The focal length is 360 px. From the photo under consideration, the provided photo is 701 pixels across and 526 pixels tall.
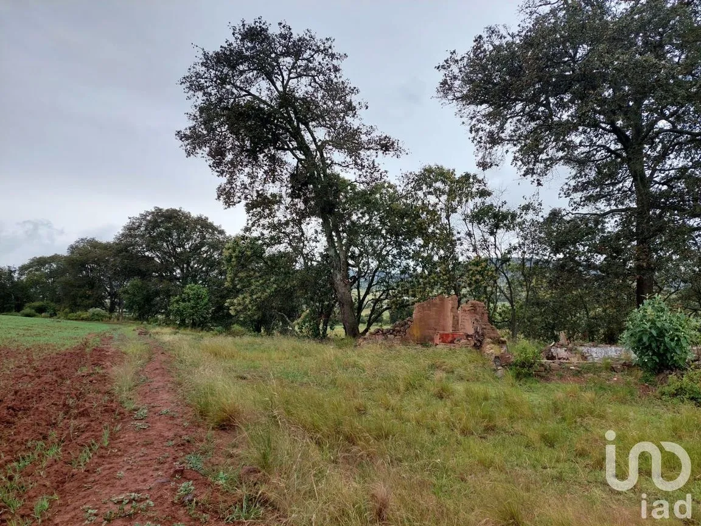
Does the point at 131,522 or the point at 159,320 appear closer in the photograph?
the point at 131,522

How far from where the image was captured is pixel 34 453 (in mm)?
3586

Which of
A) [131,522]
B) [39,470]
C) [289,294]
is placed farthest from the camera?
[289,294]

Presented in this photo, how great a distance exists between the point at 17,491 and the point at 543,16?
15.8 m

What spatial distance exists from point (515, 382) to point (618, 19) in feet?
33.9

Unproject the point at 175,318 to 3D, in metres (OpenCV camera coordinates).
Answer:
(-13.11, 4.13, 27.02)

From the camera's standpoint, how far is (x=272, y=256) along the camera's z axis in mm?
18719

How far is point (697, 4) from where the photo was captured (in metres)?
10.5

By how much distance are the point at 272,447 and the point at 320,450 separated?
2.22 ft

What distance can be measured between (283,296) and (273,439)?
48.4ft

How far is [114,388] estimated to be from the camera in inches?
240

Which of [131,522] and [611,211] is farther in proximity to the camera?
[611,211]

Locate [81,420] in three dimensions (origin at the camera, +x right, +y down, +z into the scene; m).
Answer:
(-3.34, 1.96, 4.46)

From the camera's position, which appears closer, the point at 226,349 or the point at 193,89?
the point at 226,349

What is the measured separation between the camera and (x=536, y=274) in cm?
1700

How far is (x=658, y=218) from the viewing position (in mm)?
10688

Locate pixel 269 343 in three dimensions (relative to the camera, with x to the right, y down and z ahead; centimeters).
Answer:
(-306, 301, 1355)

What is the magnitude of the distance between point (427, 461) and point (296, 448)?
139cm

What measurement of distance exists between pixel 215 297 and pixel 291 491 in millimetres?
27829

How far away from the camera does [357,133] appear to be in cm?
1606

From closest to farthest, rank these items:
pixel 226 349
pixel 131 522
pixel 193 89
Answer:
pixel 131 522 < pixel 226 349 < pixel 193 89

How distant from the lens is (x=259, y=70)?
625 inches

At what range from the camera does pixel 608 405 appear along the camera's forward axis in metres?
5.68
